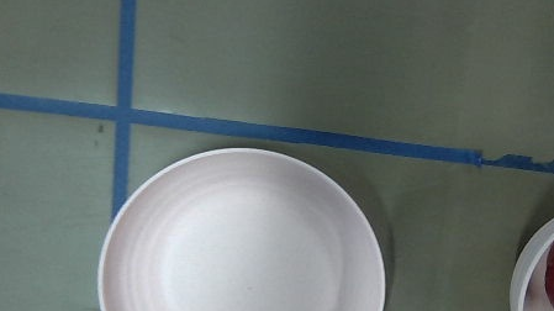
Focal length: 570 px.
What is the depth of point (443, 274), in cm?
44.3
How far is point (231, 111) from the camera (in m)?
0.41
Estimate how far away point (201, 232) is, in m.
0.42
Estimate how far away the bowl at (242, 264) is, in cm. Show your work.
Actual size ~ 19.9 cm
Edges: (99, 283), (384, 283)
Size in the image = 384 - 99 = 285 px
Distance = focal length * actual size / size in the image = 570 * 19.9 / 285 = 39.8 cm
